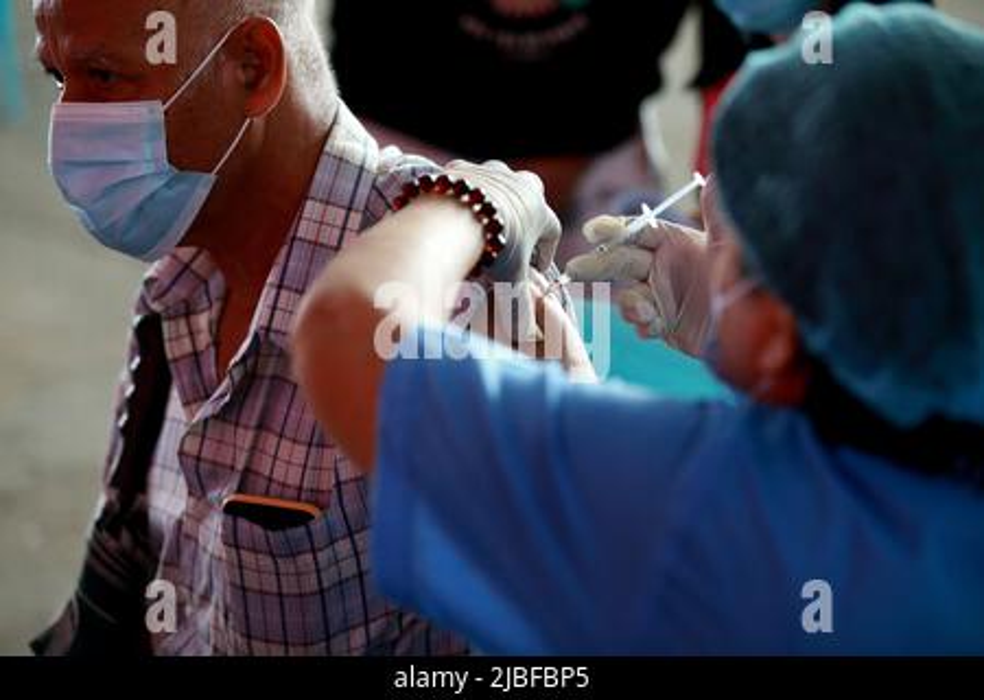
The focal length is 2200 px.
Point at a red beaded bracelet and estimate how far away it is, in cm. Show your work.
Pixel: (466, 200)
Opposite edges: (418, 178), (504, 243)
Size in pixels = sqrt((504 - 418)**2 + (243 - 178)**2) = 108 px
Real size ~ 6.8 cm
Distance from the camera = focal length * real size / size in pixels = 2200 * 6.8 / 108 = 138.5 cm
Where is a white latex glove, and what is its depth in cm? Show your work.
Pixel: (519, 232)
Opposite edges: (497, 160), (539, 335)
Size in pixels = sqrt((539 - 497)**2 + (335 - 160)**2) = 180 px
Real size ~ 12.0 cm
Distance from the camera = focal length * real size / size in pixels = 2200 * 12.0 / 180 = 146.7 cm
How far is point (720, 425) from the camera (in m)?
1.22
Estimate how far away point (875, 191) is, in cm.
116.1
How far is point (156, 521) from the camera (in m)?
1.80
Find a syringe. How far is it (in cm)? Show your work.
Pixel: (639, 224)
Opposite edges: (547, 292), (705, 178)
Size in pixels = sqrt((705 - 547)**2 + (292 - 178)**2) = 195 px
Real size ~ 14.3 cm
Distance from the camera = focal length * real size / size in pixels = 2200 * 14.3 / 195 = 161.3 cm
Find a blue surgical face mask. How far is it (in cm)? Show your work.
Pixel: (127, 171)
Opposite edges: (75, 103), (180, 241)
Size in pixels = sqrt((180 - 75)**2 + (241 - 103)**2) = 173 px
Real size ~ 13.3 cm
Distance from the camera = focal length * real size / size in pixels = 2200 * 13.3 / 173 = 169.1 cm
